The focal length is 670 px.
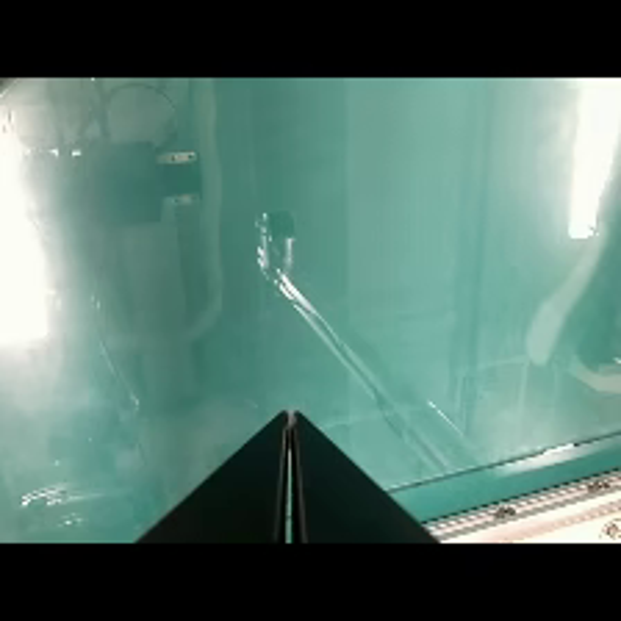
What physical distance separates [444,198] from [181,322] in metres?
0.140

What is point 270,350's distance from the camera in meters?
0.331

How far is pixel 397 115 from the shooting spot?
30.0cm

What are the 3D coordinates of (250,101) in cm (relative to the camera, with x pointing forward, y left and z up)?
(28.0, 1.6, 9.3)

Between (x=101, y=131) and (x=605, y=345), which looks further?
(x=605, y=345)

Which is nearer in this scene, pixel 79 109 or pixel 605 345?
pixel 79 109

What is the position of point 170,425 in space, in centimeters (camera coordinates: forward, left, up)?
(33.2, 5.9, -5.2)

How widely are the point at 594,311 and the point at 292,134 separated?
207 millimetres

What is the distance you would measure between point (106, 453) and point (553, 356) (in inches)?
9.90

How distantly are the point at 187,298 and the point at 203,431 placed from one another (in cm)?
7.3

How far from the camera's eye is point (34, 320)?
0.293m

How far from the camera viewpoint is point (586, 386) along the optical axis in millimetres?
399

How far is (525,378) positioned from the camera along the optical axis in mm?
384

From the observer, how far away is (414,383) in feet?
1.193

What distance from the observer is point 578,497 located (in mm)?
426

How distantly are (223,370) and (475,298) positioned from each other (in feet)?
0.452

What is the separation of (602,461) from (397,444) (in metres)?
0.150

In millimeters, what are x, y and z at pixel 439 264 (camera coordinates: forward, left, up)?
(337, -76, 29)

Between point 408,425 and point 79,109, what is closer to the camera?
point 79,109

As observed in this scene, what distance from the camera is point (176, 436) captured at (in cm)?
33.5

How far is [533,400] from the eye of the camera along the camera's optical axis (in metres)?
0.392
